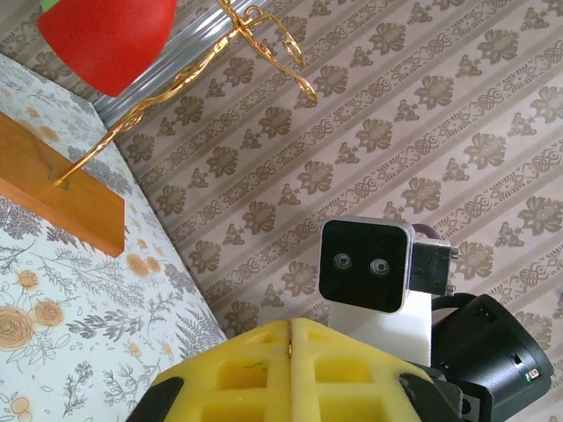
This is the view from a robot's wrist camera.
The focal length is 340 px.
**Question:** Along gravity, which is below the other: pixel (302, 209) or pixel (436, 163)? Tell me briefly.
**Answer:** Pixel (302, 209) is lower.

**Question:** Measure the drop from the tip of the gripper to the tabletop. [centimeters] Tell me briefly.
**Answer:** The drop is 24.7 cm.

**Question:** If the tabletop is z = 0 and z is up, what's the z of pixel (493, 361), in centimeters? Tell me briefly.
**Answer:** It's 30.2 cm up.

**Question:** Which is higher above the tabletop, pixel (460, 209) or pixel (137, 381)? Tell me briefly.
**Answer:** Pixel (460, 209) is higher.

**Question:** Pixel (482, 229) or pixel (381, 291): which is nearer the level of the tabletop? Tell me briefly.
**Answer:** It's pixel (381, 291).

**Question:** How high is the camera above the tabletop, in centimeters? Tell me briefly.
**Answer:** The camera is at 27.5 cm.

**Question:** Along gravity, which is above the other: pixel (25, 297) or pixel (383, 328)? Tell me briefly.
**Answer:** It's pixel (383, 328).

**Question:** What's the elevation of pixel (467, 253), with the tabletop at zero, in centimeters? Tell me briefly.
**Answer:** Its height is 42.7 cm.

